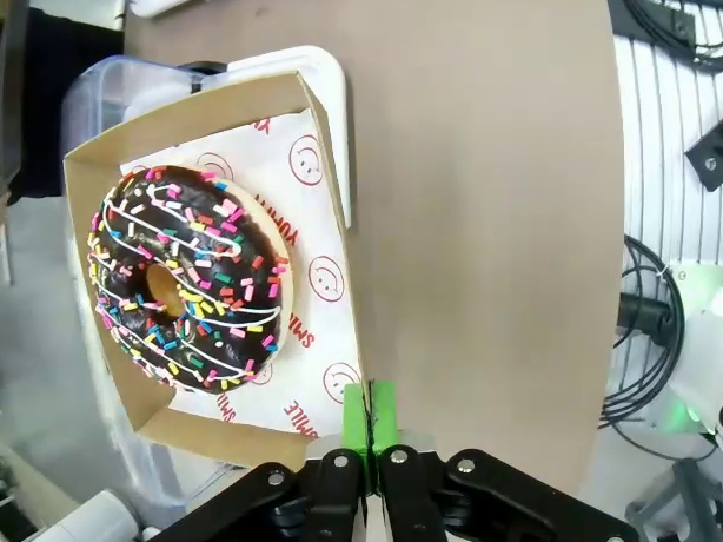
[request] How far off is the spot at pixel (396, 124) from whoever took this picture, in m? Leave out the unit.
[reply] 0.375
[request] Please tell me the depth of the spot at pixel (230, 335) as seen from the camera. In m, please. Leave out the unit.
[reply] 0.143
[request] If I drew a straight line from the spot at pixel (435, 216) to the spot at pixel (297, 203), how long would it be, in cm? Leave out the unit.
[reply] 24.5
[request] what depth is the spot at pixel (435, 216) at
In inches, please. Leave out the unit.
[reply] 15.0
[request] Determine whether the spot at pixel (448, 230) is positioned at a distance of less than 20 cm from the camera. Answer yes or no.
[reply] No.
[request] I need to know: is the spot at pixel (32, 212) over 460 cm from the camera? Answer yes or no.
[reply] No.
